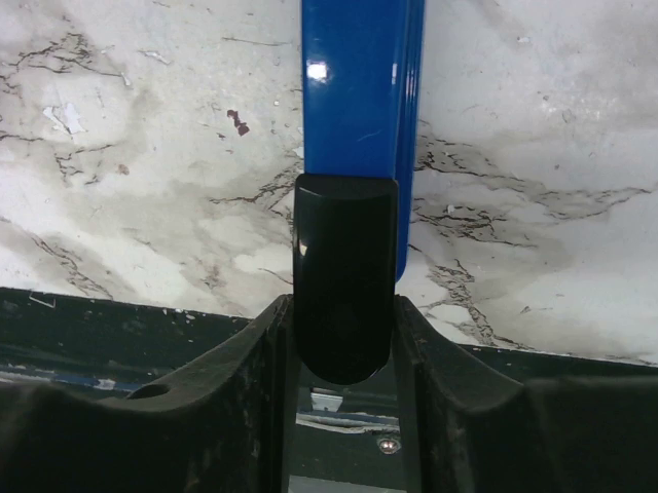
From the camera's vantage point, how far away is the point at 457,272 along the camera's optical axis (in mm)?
177

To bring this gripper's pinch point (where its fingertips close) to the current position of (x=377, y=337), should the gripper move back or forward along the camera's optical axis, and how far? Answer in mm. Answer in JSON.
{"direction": "back", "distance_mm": 18}

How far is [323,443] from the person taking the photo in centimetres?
24.9

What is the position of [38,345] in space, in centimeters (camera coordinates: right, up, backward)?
(-15.6, -5.3, -25.0)

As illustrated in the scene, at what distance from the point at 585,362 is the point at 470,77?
0.446 ft

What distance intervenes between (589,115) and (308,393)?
18.0 cm

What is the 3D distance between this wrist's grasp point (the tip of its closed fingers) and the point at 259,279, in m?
0.060

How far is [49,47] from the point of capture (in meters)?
0.158

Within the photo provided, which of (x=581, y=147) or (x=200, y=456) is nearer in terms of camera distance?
(x=200, y=456)

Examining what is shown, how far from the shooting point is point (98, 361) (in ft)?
0.816

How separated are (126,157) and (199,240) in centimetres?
4.2

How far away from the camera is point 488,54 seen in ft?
0.435

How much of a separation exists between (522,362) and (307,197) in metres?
0.137

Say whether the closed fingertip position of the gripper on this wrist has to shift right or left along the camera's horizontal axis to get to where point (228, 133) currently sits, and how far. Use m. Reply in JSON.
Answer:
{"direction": "left", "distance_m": 0.042}

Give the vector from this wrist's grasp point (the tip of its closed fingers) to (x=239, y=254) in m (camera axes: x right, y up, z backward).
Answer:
(-0.044, 0.017, -0.043)

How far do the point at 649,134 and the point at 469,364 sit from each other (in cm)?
10.8

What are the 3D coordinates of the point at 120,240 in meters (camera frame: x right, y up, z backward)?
(-0.089, 0.002, -0.199)

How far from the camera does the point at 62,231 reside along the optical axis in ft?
0.664

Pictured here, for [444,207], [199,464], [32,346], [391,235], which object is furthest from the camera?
[32,346]

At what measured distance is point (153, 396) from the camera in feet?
0.230

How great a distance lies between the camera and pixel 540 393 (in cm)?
3.5

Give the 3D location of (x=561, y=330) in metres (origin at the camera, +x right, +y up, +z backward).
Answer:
(0.100, -0.036, -0.183)

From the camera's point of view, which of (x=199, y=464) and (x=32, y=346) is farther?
(x=32, y=346)

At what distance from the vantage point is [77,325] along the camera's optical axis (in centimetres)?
23.5

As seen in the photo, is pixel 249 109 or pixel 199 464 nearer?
pixel 199 464

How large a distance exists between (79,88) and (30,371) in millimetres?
177

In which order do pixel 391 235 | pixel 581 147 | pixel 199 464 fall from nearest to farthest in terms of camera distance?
pixel 199 464
pixel 391 235
pixel 581 147
